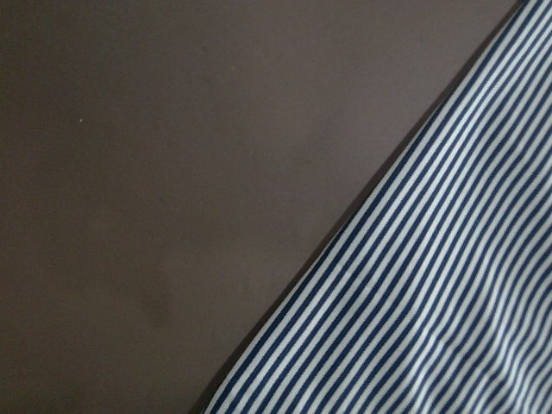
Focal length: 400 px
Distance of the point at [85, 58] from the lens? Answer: 20.2 centimeters
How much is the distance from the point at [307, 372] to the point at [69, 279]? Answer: 13.3 centimeters
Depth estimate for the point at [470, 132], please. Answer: 23.6 centimeters
